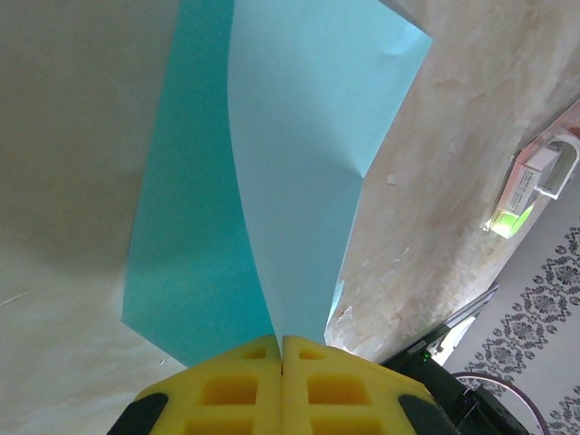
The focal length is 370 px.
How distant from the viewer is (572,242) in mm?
582

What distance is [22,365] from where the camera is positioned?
0.307 ft

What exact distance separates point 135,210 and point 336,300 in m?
0.142

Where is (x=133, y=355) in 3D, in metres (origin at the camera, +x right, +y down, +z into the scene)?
(-0.052, 0.045, 0.120)

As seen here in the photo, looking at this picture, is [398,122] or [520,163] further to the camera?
[520,163]

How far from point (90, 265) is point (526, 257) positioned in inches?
27.34

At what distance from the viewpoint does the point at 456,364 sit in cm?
71.1

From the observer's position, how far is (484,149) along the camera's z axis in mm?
239

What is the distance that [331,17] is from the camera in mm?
100

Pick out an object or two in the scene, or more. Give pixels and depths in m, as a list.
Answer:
- paper (295, 177): 0.125 m

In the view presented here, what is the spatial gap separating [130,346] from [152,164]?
0.209 ft

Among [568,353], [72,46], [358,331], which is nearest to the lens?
[72,46]

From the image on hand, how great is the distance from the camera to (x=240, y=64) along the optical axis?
8.9 centimetres

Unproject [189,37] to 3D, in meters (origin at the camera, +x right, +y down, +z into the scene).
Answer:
(-0.021, -0.038, 0.078)

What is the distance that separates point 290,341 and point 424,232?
185 mm

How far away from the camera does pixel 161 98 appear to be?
8.1cm

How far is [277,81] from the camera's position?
0.100 meters

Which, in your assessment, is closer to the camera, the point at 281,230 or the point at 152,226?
the point at 152,226
